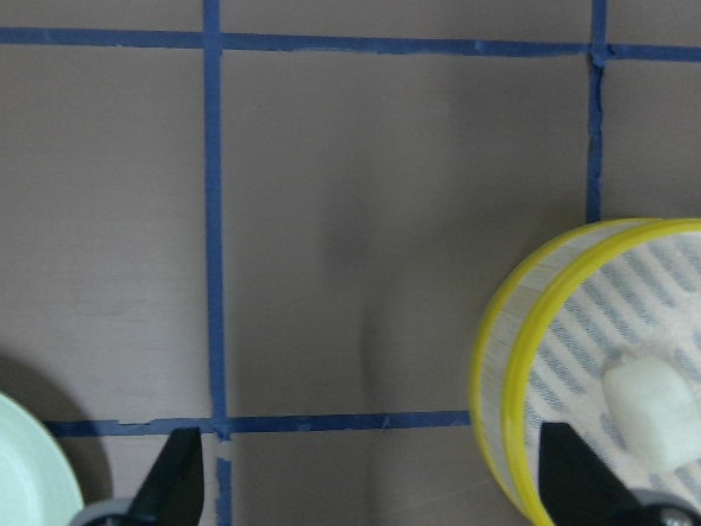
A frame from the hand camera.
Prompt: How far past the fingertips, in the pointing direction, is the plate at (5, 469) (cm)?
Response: 16.6 cm.

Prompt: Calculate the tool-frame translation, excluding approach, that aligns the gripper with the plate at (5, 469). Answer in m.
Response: Left by 0.210 m, down by 0.102 m.

